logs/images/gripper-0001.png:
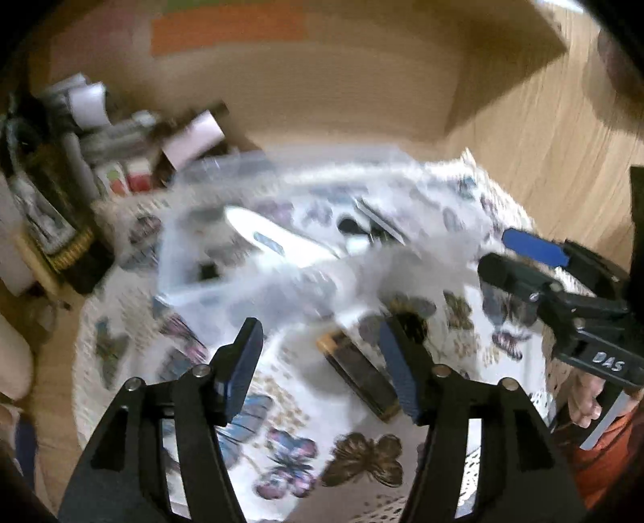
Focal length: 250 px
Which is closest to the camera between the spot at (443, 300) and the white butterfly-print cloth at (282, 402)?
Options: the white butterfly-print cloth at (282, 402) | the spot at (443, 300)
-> the white butterfly-print cloth at (282, 402)
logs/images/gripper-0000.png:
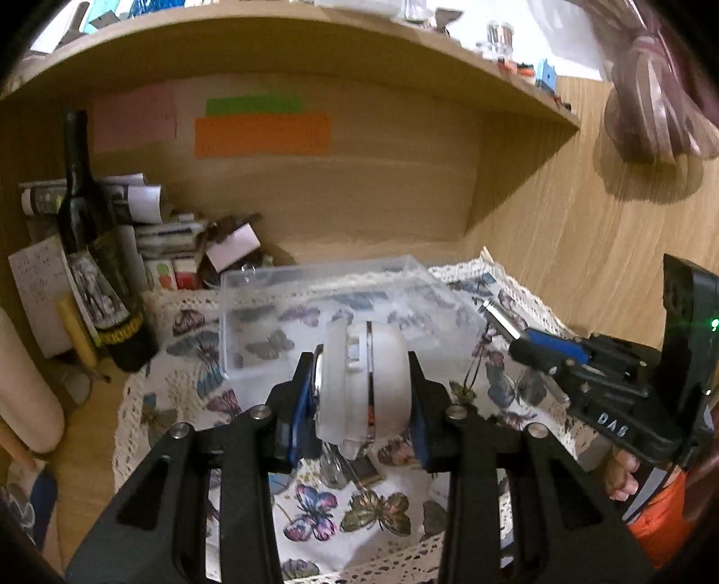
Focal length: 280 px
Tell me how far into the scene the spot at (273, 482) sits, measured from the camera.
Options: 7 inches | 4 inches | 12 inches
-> 7 inches
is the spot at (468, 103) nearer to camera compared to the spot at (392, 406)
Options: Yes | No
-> No
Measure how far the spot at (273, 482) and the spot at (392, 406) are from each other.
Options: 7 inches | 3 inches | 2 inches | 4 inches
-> 7 inches
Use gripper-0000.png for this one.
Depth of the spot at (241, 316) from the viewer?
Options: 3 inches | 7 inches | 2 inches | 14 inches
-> 14 inches
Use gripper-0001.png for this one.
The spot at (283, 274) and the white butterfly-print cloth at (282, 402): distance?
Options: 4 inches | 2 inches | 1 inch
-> 4 inches
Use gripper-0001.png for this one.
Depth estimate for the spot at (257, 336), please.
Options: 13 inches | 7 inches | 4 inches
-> 4 inches
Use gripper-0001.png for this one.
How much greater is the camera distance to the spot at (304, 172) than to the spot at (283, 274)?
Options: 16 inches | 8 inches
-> 8 inches
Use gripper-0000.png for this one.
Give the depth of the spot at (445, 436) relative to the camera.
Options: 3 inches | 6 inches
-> 3 inches
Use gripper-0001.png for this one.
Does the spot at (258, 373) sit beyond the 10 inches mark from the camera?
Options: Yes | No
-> No
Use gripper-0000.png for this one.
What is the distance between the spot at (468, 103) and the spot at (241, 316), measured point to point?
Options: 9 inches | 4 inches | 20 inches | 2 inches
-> 20 inches
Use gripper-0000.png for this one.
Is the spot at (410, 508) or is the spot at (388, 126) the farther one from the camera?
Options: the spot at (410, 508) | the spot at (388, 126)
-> the spot at (388, 126)
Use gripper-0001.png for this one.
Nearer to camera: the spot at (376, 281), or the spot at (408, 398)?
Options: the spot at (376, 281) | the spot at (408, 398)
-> the spot at (408, 398)
